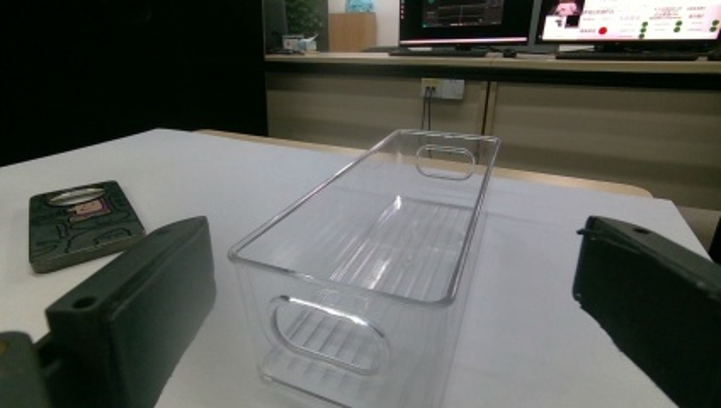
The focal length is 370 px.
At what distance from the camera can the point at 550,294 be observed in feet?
0.805

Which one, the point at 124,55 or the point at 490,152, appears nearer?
the point at 490,152

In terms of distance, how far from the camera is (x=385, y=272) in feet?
0.894

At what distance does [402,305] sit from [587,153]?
1.504 metres

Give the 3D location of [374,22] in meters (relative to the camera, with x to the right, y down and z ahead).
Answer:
(0.136, -1.547, 3.131)

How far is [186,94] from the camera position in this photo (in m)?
1.375

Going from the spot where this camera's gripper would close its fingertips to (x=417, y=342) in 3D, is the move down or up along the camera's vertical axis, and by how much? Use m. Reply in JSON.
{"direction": "down", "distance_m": 0.045}

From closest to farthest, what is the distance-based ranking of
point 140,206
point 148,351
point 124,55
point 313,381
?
point 148,351, point 313,381, point 140,206, point 124,55

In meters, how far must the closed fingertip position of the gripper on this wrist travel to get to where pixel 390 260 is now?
0.178

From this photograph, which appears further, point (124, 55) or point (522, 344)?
point (124, 55)

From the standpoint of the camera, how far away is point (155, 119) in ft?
4.171

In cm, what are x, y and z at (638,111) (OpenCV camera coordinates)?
(95.3, -31.8, 124.7)

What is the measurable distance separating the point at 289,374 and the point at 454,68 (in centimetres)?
129.0

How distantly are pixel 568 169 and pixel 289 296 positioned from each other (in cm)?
151.8

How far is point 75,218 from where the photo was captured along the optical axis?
0.330 meters

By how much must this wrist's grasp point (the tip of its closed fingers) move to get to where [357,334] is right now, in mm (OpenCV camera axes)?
(-10, 67, 102)

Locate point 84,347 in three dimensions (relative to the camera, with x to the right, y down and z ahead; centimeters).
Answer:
(-4.1, 2.2, 5.5)

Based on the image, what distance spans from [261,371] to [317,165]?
1.092 feet

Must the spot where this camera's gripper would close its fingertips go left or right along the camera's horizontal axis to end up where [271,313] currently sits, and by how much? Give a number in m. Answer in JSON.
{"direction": "left", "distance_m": 0.048}

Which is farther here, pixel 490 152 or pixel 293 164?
pixel 293 164

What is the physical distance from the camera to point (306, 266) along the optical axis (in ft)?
0.761

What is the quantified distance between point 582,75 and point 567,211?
831 millimetres

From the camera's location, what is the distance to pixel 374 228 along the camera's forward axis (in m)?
0.331

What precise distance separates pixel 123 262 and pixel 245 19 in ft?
4.983

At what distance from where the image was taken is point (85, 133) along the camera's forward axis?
3.411 ft

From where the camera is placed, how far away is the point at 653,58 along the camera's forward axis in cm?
130.4

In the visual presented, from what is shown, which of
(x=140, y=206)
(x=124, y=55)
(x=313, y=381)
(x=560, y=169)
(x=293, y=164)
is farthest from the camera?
(x=560, y=169)
